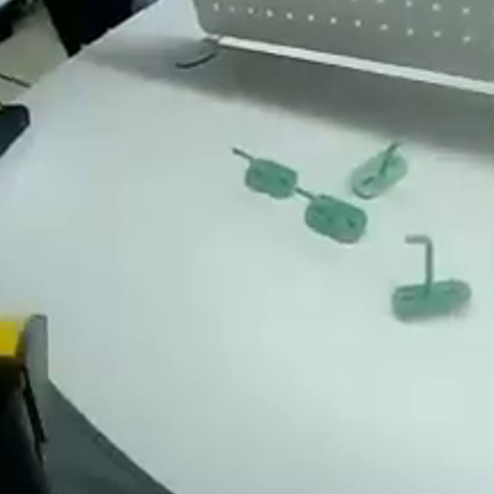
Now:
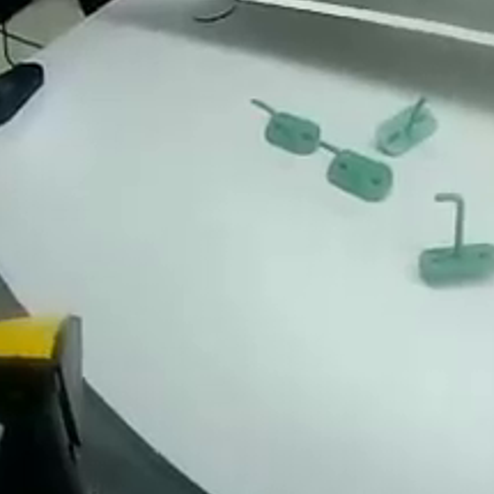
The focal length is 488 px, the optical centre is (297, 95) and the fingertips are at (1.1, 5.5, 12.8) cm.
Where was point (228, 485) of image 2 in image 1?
out of view
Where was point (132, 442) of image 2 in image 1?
[120, 461]
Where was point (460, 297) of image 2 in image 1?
[431, 331]
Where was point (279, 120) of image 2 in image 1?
[257, 166]
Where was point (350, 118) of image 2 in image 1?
[325, 163]
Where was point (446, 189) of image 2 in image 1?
[417, 232]
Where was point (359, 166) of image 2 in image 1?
[335, 210]
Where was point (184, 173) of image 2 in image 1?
[168, 217]
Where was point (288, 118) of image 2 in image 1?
[266, 164]
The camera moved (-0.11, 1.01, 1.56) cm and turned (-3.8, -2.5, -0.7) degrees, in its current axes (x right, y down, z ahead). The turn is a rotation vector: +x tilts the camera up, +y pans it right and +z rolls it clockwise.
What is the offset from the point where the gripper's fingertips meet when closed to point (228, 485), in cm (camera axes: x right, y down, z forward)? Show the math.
In image 1: out of view, so can't triangulate
Depth ≈ 16.9 cm
Right of the camera ≈ -3.2 cm
Down from the camera ≈ 18.0 cm
From the fingertips = (right, down, depth) − fingertips = (-3.2, 18.0, 16.9) − (1.1, 5.5, 12.8) = (-4.3, 12.5, 4.1) cm
If I closed now, would that point be between the fingertips? no
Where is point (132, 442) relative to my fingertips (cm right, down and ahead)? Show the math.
In image 1: (120, 461)
Lens distortion: too large to triangulate
Depth ≈ 19.2 cm
Right of the camera ≈ -8.5 cm
Down from the camera ≈ 17.7 cm
From the fingertips = (right, down, depth) − fingertips = (-8.5, 17.7, 19.2) − (1.1, 5.5, 12.8) = (-9.6, 12.2, 6.4) cm
If I closed now, would that point be between the fingertips? no
